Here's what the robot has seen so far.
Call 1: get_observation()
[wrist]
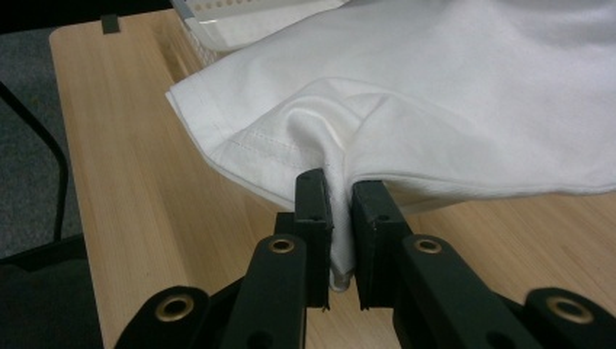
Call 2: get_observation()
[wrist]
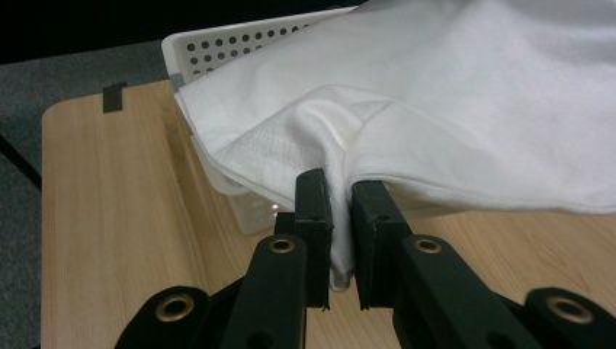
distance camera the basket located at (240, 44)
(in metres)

0.353 metres.

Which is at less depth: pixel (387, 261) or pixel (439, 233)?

Should be pixel (387, 261).

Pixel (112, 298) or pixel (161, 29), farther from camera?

Pixel (161, 29), by depth.

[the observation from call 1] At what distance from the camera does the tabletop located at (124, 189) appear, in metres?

Estimated at 0.278 metres.

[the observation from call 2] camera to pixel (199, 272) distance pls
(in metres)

Its depth is about 0.258 metres.

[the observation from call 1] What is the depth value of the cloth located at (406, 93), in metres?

Depth: 0.145 metres.

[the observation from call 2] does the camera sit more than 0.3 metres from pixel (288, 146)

no

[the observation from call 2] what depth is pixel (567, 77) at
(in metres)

Around 0.157 metres.

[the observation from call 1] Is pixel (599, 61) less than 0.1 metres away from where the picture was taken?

no

